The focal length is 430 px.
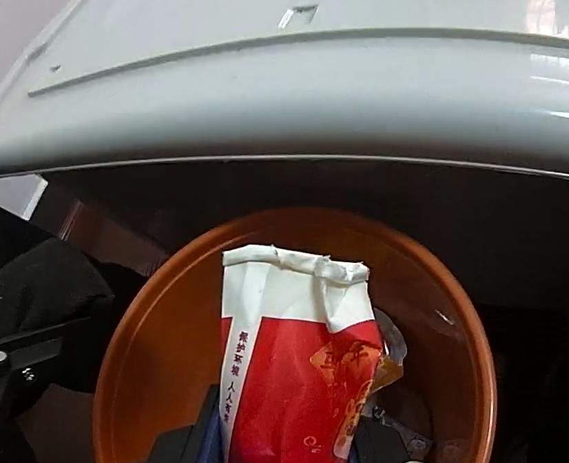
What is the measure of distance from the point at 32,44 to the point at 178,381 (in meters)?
0.388

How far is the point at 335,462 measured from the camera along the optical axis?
0.084 meters

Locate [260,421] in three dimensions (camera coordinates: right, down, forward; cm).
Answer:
(-0.5, 4.2, 8.8)

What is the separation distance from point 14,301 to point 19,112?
247 millimetres

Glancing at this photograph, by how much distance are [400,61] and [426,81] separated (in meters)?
0.021

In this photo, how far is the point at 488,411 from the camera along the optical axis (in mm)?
172

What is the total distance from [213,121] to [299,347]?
0.138 metres

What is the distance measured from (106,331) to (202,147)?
100 millimetres

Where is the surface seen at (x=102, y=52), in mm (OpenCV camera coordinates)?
(-142, -147, 294)

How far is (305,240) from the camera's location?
26.6 cm

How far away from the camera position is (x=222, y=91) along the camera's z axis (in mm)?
205

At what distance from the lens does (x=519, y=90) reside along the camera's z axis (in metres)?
0.153

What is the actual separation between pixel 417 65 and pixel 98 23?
30.5 centimetres

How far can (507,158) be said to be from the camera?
0.154 meters

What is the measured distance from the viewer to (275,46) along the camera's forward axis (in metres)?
0.218

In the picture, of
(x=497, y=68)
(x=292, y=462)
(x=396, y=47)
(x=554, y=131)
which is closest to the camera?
(x=292, y=462)

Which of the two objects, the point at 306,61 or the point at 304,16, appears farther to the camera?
the point at 304,16

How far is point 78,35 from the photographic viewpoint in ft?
1.115

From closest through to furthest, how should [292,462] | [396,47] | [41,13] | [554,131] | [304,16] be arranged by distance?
[292,462], [554,131], [396,47], [304,16], [41,13]

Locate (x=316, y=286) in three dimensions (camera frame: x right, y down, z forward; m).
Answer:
(0.008, 0.013, 0.102)

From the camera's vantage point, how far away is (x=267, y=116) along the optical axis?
7.45 inches

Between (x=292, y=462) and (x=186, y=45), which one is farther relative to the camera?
(x=186, y=45)
